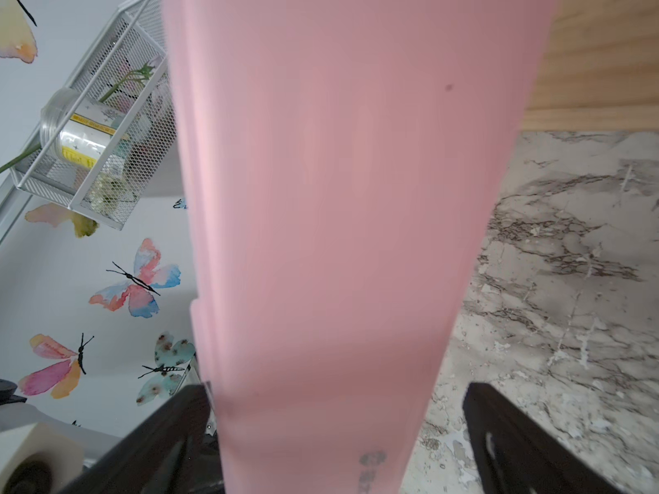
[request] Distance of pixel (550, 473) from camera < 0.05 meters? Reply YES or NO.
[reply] NO.
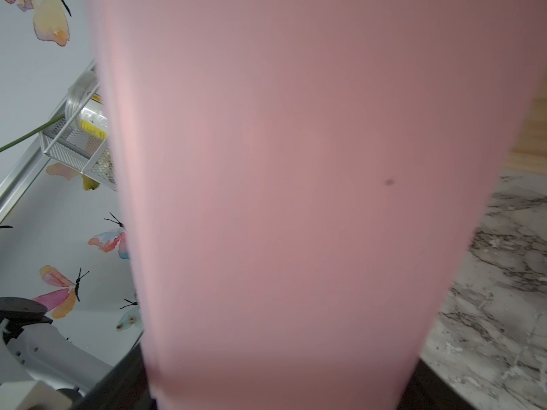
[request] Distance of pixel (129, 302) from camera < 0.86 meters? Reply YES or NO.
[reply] YES.
